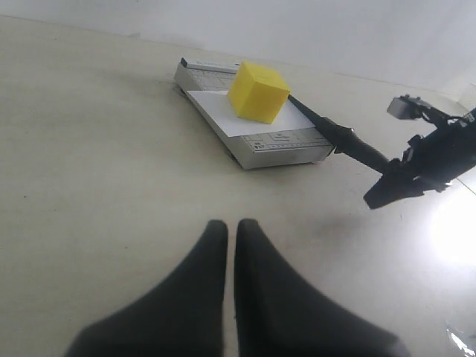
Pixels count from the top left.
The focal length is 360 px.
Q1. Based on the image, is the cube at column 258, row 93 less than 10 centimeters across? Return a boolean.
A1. true

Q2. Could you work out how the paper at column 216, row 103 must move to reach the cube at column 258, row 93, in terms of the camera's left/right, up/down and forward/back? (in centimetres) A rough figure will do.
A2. right: 6 centimeters, then up: 1 centimeter, then back: 3 centimeters

